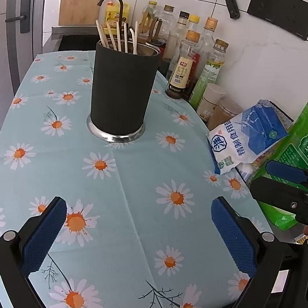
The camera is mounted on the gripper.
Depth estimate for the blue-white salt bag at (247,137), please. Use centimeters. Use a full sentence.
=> The blue-white salt bag at (247,137) has a depth from the camera of 32 centimeters.
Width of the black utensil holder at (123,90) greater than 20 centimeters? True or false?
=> False
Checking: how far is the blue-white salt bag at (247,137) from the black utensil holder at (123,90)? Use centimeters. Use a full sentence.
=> Measured in 3D, the distance from the blue-white salt bag at (247,137) to the black utensil holder at (123,90) is 26 centimeters.
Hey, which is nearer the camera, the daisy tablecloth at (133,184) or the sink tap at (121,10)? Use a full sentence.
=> Of the daisy tablecloth at (133,184) and the sink tap at (121,10), nearest the camera position is the daisy tablecloth.
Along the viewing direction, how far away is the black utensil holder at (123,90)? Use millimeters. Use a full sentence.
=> Along the camera's viewing axis, the black utensil holder at (123,90) is 268 millimeters out.
